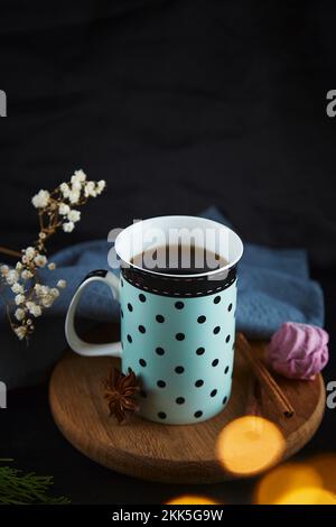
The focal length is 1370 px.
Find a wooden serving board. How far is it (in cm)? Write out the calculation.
Position in the image: (166, 440)
Endpoints: (54, 417), (316, 428)
Apparent size = √((316 - 54)² + (428 - 417)²) = 262 px
True size ≈ 15.9 cm
Depth = focal length × true size / apparent size = 1370 × 15.9 / 262 = 83.1 cm
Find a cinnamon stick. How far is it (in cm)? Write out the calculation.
Position in the image: (264, 378)
Endpoints: (236, 335), (291, 416)
Apparent size = √((291 - 236)² + (416 - 335)²) = 98 px
True size ≈ 6.1 cm
Depth = focal length × true size / apparent size = 1370 × 6.1 / 98 = 85.3 cm
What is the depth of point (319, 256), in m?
1.06
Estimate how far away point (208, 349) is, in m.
0.82
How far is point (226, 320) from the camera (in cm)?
82.7
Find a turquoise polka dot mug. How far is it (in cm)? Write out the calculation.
Position in the image: (173, 320)
Endpoints: (166, 216), (177, 423)
Apparent size = √((177 - 166)² + (423 - 216)²) = 207 px
True size ≈ 12.4 cm
Depth = focal length × true size / apparent size = 1370 × 12.4 / 207 = 82.1 cm
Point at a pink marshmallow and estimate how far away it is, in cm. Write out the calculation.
Position in the image: (299, 350)
Endpoints: (269, 356), (327, 345)
Apparent size = √((327 - 269)² + (356 - 345)²) = 59 px
True size ≈ 3.7 cm
Depth = focal length × true size / apparent size = 1370 × 3.7 / 59 = 85.9 cm
